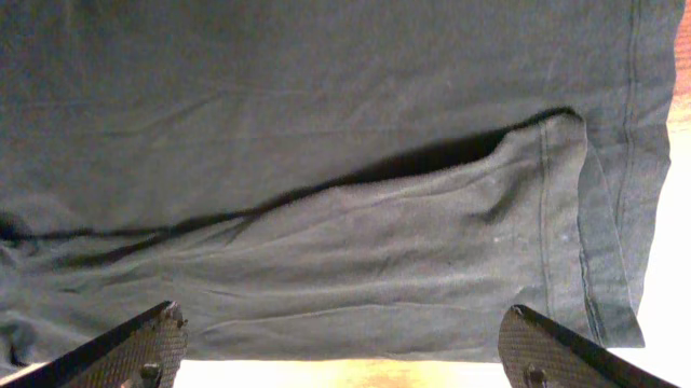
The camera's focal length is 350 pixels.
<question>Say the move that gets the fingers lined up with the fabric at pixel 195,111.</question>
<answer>left: 4.3 inches, up: 0.7 inches</answer>
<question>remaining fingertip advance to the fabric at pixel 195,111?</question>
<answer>around 7.5 inches</answer>
